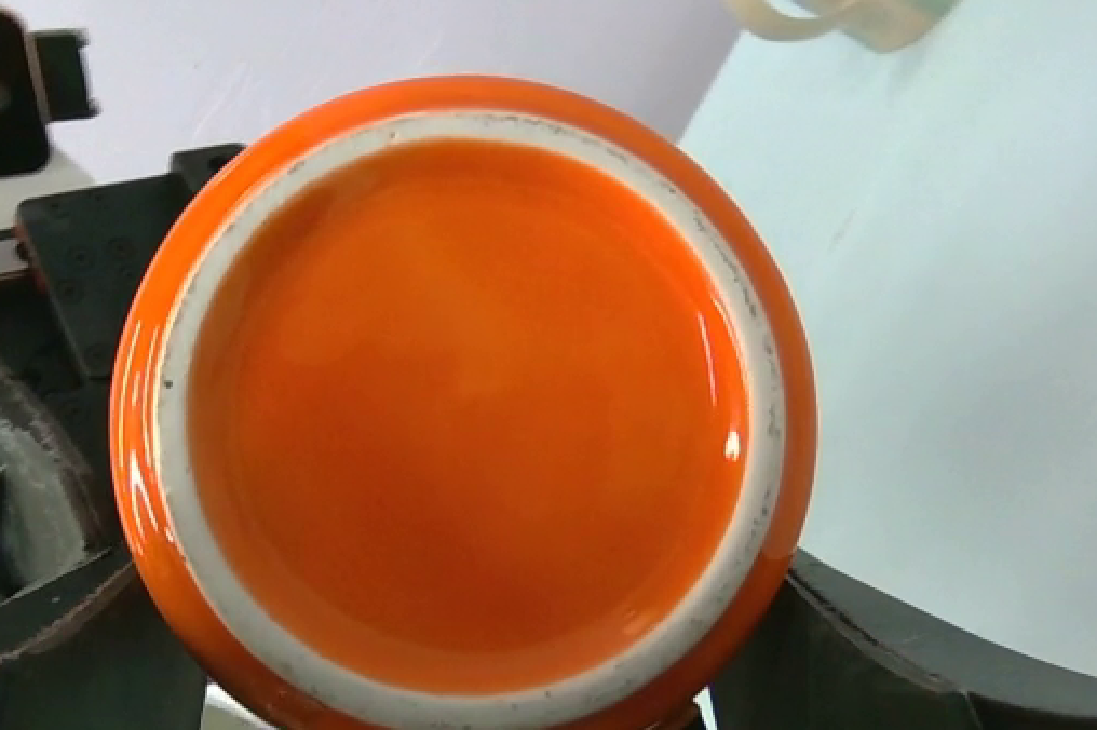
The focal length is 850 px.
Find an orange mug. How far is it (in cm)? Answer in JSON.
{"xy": [463, 409], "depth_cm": 9.7}
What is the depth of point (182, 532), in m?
0.089
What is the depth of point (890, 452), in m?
0.360
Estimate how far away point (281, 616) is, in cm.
9.0
